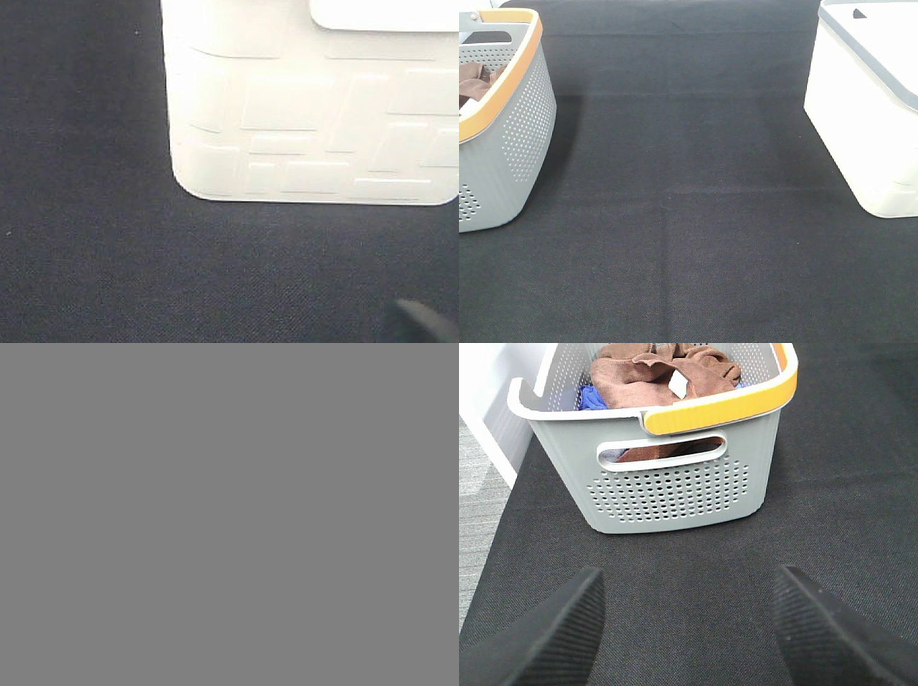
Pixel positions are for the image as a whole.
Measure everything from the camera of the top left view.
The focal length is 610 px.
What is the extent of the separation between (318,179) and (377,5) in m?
0.145

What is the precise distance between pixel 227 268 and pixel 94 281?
8.2 centimetres

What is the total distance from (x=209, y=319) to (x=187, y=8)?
0.586ft

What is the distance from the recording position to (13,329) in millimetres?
334

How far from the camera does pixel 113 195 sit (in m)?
0.401

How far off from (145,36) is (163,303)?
25.1cm

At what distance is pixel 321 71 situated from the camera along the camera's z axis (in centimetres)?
29.7

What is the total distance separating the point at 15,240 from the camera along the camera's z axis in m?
0.369

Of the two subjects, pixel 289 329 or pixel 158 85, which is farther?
pixel 158 85

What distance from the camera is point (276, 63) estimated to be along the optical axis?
29.1 cm

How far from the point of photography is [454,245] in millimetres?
406

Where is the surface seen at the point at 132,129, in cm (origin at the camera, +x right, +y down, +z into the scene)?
(-7.1, -3.1, 44.2)

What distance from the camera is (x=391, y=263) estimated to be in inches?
15.38

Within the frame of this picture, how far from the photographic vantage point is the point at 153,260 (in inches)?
14.69

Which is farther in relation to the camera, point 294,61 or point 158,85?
point 158,85

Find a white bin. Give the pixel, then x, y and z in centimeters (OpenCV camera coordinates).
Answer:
(332, 121), at (5.4, -2.6, 33.2)

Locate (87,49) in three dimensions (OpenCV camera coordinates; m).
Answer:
(-0.116, -0.101, 0.494)

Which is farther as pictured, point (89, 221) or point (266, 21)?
point (89, 221)
